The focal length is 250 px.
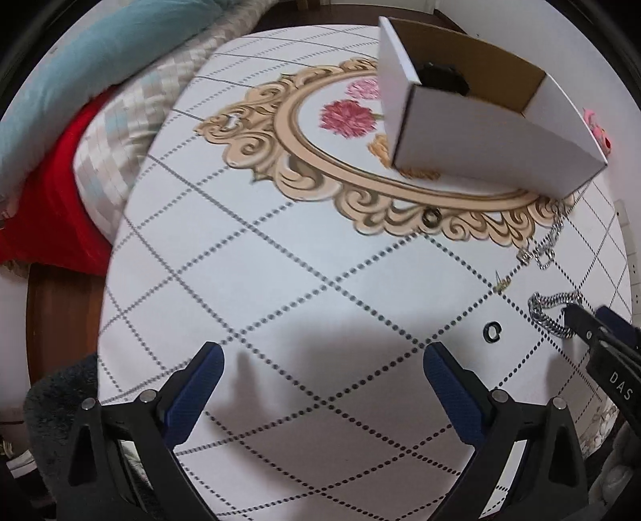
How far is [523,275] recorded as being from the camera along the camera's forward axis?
0.424 ft

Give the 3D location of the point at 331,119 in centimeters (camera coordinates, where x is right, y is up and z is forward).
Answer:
(0.7, 11.9, 16.6)

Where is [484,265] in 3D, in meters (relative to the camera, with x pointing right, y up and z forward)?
(0.104, 0.005, 0.133)

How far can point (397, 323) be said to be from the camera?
130 mm

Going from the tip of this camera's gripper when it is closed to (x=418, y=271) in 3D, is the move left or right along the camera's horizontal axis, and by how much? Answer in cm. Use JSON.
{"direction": "right", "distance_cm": 5.6}

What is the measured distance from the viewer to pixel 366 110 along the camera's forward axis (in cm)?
16.6

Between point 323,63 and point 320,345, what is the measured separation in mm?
263

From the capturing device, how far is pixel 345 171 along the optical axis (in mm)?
153

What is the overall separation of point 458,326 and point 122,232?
263mm

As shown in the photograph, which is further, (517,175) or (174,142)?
(174,142)

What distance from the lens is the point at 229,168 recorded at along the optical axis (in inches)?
6.36

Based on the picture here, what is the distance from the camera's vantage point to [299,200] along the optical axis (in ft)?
0.495

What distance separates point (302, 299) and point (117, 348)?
15.7cm

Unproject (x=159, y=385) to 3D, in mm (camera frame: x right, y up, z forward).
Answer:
(-113, -79, 130)

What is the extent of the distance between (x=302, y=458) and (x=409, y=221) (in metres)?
0.160

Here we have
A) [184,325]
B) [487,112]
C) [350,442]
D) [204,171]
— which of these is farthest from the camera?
[204,171]

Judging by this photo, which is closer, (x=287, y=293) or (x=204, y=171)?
(x=287, y=293)

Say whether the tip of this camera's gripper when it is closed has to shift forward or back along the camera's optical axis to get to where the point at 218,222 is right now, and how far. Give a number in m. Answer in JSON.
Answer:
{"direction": "forward", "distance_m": 0.021}

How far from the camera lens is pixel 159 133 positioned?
182 mm

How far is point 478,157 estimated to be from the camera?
0.405ft

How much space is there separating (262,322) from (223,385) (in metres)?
0.048

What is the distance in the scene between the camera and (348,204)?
0.148 m

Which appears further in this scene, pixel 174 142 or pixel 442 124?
pixel 174 142

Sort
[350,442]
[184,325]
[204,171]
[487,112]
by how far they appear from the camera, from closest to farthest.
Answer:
[487,112] < [350,442] < [184,325] < [204,171]

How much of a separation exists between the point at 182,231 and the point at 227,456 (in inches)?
6.17

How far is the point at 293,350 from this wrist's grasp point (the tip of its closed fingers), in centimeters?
1.8

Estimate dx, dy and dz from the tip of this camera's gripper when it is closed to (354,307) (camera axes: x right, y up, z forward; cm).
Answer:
(1.8, 1.5, 0.4)
